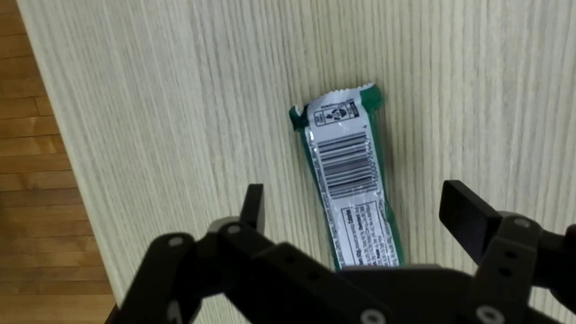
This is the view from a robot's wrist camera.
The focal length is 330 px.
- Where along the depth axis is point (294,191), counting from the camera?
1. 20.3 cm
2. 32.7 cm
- 1. 20.3 cm
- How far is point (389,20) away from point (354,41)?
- 2.0 cm.
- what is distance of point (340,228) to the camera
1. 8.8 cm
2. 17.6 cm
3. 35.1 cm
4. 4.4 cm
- 2. 17.6 cm
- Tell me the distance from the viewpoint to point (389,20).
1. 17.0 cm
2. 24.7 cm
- 1. 17.0 cm
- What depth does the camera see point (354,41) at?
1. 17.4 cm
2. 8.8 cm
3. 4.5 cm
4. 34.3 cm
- 1. 17.4 cm
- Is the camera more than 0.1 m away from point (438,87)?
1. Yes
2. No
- 1. Yes
